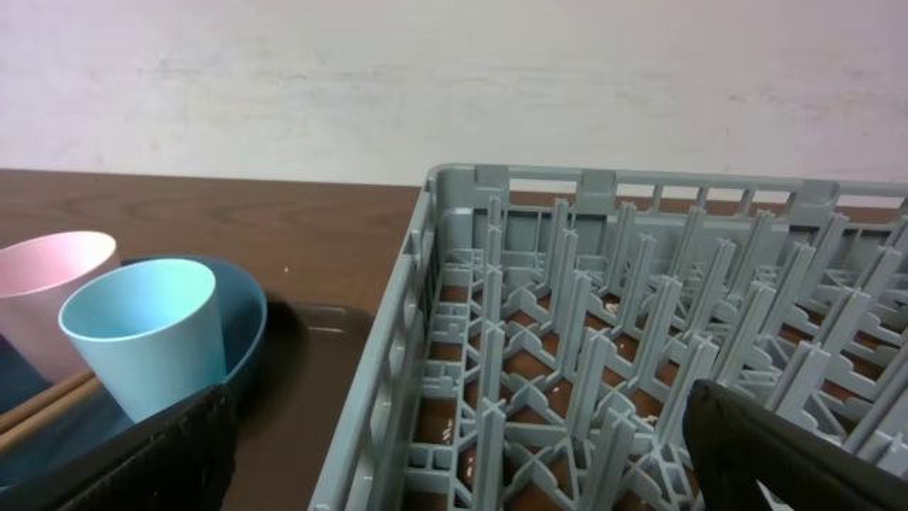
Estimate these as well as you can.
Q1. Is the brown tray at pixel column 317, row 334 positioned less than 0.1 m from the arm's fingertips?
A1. no

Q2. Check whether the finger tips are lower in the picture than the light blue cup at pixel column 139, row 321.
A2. yes

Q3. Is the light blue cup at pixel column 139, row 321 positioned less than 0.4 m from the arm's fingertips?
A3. yes

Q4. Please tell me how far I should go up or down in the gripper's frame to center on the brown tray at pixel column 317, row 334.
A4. down: 0.137 m

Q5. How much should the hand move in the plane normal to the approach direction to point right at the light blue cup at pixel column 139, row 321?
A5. left: 0.194 m, down: 0.085 m

